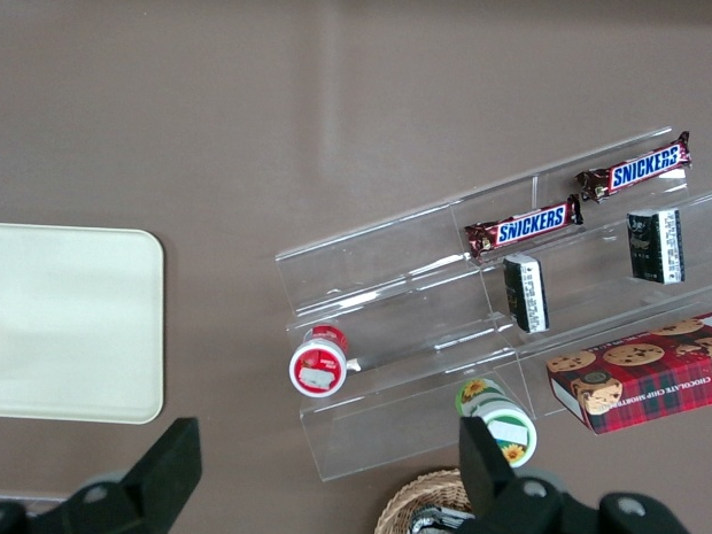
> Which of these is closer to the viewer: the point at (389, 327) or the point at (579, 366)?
the point at (579, 366)
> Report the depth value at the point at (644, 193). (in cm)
54.5 cm
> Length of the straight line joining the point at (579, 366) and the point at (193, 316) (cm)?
45.6 cm
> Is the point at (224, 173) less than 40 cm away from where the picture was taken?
no
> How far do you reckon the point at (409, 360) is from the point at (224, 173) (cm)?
33.5 cm
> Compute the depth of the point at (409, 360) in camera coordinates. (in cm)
58.9 cm
